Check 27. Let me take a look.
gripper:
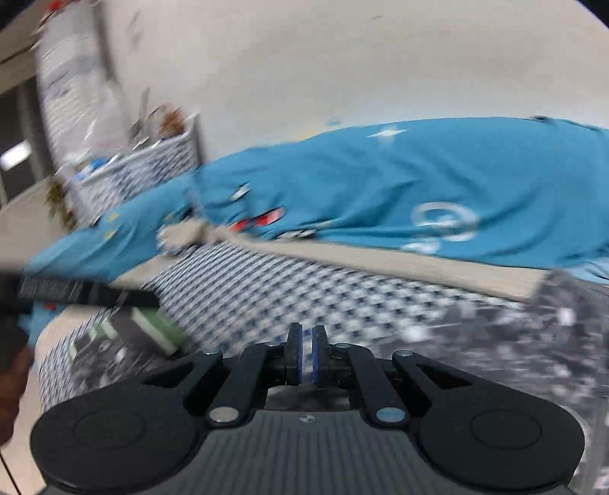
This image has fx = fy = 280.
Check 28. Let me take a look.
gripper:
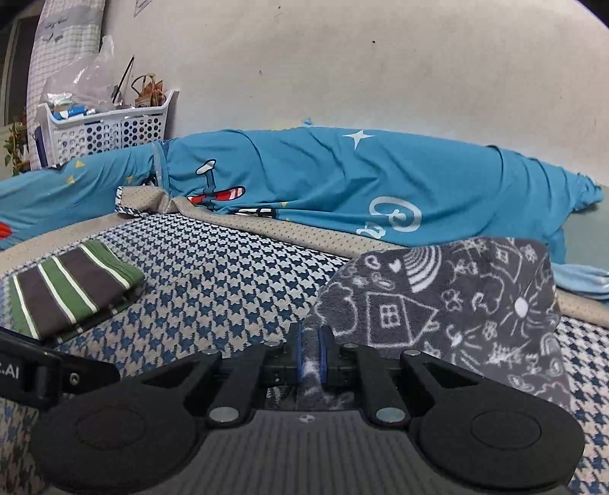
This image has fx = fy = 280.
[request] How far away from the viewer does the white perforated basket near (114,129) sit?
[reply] 560 mm, roughly.
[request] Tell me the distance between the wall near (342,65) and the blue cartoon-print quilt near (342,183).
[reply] It comes to 249 mm.
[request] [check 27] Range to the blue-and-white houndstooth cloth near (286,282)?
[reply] Approximately 390 mm.
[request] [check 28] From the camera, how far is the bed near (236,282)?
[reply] 324 mm from the camera.
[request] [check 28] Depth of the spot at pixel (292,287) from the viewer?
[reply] The camera is 312 mm from the spot at pixel (292,287).
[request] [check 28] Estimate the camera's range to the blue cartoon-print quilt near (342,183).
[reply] Roughly 396 mm.
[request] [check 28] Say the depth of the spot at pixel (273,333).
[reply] It's 249 mm away.
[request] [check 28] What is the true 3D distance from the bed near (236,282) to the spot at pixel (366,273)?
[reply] Estimated: 190 mm.
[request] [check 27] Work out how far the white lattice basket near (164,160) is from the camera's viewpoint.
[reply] It's 681 mm away.
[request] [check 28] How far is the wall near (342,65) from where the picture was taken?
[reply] Maybe 423 mm.
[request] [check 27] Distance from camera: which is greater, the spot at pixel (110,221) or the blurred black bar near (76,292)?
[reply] Farther: the spot at pixel (110,221)
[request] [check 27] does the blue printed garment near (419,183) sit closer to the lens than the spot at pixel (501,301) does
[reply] no
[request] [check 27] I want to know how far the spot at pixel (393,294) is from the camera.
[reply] 307 mm from the camera.
